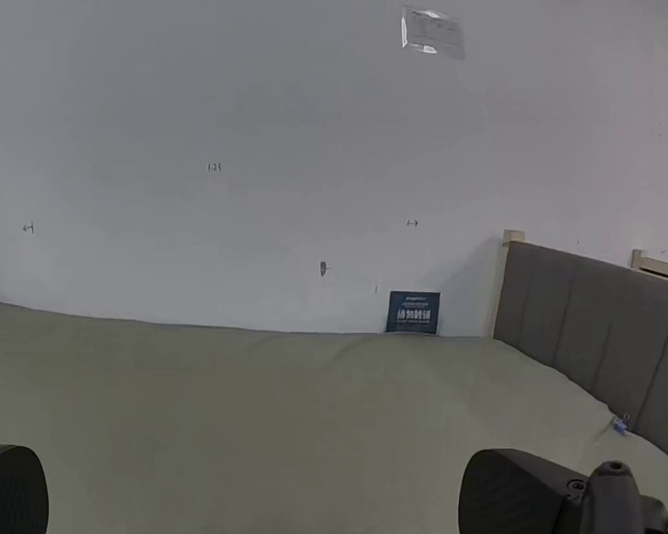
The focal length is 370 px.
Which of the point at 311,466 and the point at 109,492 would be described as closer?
the point at 109,492

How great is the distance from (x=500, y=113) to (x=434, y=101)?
0.847ft

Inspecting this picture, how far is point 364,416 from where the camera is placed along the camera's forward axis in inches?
25.48

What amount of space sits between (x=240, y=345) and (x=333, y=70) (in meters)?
0.844

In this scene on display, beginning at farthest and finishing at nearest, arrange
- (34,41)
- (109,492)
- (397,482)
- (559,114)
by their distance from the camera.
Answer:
(559,114) > (34,41) > (397,482) > (109,492)

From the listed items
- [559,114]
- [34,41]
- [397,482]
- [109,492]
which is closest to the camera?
[109,492]

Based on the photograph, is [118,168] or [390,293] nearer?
[118,168]

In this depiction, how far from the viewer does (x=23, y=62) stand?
0.810 metres

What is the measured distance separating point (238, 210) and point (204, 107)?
32.8cm

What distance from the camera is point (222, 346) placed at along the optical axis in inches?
35.56

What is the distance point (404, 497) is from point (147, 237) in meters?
0.965

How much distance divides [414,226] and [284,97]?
0.560 meters

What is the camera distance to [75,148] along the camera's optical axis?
3.007 ft

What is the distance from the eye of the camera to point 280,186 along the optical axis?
1.063 meters

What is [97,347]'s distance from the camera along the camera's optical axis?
0.763 metres

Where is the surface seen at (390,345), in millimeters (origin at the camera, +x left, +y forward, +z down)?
(-162, 1027, 219)

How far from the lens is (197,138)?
0.991m

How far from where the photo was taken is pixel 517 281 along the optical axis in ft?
3.505

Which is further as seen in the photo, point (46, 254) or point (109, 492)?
point (46, 254)

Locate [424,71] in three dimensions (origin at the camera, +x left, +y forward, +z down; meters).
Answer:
(-0.315, 1.079, -0.618)

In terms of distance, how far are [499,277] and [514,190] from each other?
307mm

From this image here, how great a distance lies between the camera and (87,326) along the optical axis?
892 mm

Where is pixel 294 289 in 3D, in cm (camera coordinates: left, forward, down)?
(11.9, 112.4, 6.8)
